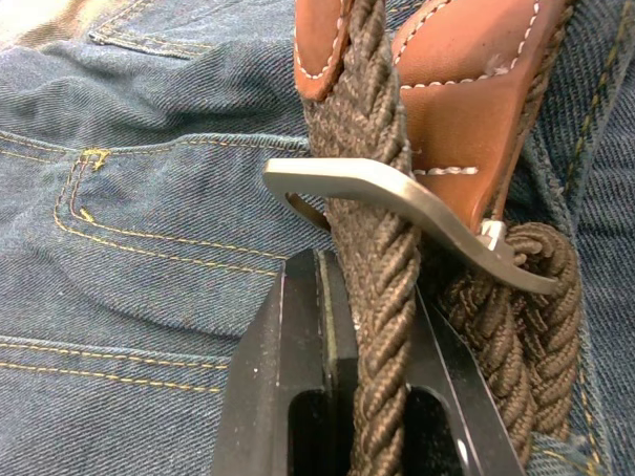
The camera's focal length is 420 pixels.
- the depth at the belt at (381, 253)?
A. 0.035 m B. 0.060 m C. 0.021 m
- B.
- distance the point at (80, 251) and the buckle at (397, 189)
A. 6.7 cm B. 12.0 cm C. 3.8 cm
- B.
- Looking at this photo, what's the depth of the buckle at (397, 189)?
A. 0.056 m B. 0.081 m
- A.
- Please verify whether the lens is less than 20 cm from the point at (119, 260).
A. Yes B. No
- A.
